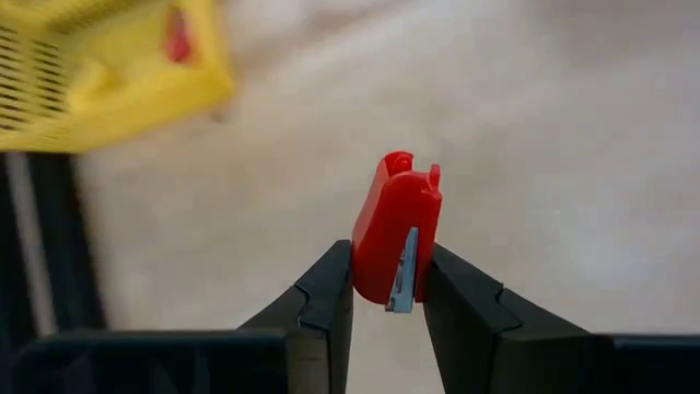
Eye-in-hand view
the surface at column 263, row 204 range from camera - 21.3cm
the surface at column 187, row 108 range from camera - 22.8cm
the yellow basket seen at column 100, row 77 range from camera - 23.7cm
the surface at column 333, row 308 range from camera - 6.6cm
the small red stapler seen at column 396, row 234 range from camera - 8.6cm
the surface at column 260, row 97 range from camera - 22.1cm
